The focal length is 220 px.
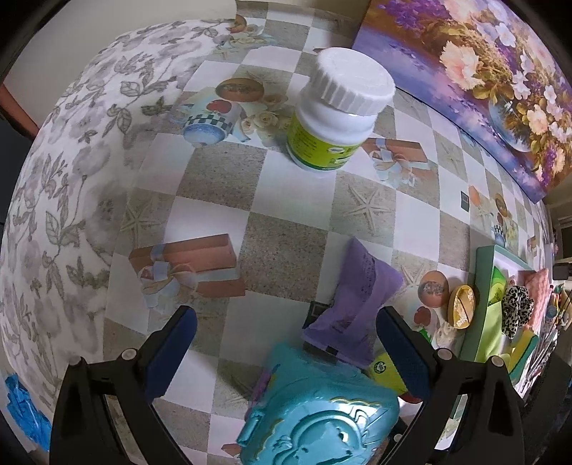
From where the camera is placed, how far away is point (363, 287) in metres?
0.15

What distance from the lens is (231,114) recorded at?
0.601 ft

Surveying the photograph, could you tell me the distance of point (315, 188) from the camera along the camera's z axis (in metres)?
0.18

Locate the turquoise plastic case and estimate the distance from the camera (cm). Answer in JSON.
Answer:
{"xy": [318, 411], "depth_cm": 7.9}

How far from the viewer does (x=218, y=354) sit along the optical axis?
156mm

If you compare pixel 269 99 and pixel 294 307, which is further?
pixel 269 99

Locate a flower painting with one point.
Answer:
(483, 79)

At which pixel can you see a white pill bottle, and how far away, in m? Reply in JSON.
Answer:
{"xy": [340, 107], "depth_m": 0.101}

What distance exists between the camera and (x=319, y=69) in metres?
0.09

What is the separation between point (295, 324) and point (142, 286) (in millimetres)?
131

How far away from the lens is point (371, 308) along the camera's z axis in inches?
5.32

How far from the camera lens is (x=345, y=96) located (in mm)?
92

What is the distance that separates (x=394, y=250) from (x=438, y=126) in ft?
0.70

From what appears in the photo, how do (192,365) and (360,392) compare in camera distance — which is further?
(192,365)

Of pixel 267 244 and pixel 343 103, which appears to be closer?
pixel 343 103

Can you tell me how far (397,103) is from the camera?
217 millimetres

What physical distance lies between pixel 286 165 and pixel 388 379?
0.674 ft

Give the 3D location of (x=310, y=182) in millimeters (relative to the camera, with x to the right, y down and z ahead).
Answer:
(22, -55, 184)

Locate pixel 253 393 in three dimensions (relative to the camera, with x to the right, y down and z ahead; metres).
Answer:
(-0.026, 0.124, 0.152)

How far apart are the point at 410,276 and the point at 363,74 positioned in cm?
17.8
